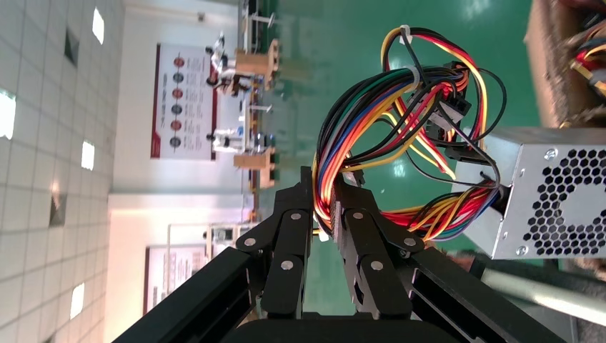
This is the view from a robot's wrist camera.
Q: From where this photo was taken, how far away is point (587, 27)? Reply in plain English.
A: Approximately 399 mm.
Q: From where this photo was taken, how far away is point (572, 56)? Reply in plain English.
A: Approximately 390 mm.
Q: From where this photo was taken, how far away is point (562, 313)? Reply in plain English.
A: Approximately 422 mm.
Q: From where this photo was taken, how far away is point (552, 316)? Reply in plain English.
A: Approximately 436 mm.
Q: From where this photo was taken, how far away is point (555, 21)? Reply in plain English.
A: Approximately 411 mm.
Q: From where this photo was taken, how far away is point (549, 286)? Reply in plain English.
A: Approximately 436 mm.
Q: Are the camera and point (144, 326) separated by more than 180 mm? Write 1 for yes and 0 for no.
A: 0
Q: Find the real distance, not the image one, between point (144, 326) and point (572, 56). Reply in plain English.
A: Looks like 527 mm.
